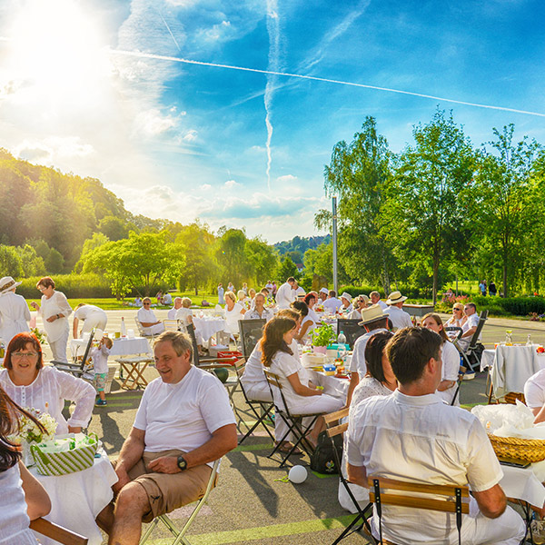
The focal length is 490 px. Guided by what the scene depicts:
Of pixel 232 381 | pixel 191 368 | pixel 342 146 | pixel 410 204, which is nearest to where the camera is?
pixel 191 368

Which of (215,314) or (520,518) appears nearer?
(520,518)

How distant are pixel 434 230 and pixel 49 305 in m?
24.4

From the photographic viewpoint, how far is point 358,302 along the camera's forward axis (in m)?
12.5

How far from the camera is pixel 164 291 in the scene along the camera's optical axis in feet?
160

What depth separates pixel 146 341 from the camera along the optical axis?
961 cm

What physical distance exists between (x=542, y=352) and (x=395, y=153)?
25126mm

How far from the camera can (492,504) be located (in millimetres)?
2393

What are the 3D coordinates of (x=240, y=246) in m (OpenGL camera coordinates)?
(-3.70, 2.97, -56.16)

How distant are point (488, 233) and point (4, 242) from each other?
76065 millimetres

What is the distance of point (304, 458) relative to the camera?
538cm

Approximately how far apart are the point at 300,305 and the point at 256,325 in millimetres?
938

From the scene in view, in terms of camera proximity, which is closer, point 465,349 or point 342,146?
point 465,349

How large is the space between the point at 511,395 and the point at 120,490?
5444mm

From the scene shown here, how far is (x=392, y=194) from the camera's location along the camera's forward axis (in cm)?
2978

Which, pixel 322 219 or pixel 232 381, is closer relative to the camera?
pixel 232 381

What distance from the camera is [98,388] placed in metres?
7.83

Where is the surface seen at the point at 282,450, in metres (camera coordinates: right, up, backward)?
(0.12, -2.00, -5.50)

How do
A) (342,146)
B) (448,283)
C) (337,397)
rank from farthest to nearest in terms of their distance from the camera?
(448,283) → (342,146) → (337,397)

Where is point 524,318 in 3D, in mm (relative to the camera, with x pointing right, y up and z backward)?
(12380, -2253, -24062)

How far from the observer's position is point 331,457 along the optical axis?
16.3 feet

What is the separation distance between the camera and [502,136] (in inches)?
1143

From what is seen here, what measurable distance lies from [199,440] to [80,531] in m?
0.93
